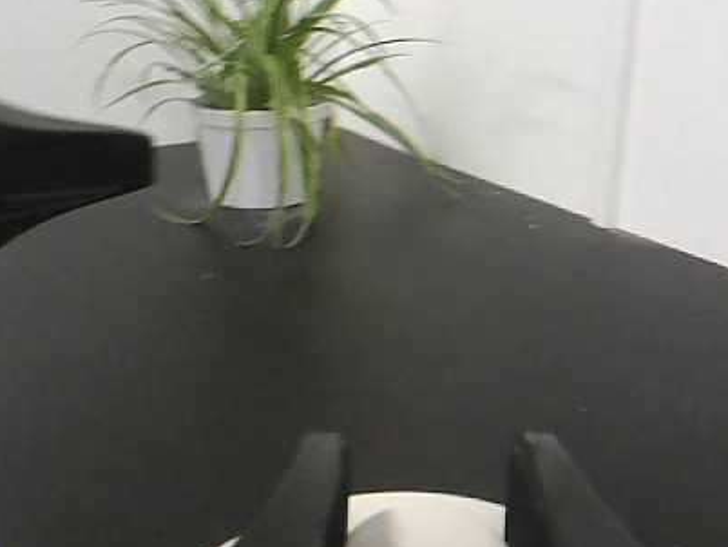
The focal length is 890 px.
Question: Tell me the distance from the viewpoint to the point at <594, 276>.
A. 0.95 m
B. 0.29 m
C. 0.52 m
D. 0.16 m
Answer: A.

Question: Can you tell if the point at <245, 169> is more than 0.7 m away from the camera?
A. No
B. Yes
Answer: B.

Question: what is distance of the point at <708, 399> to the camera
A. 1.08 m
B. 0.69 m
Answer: B.

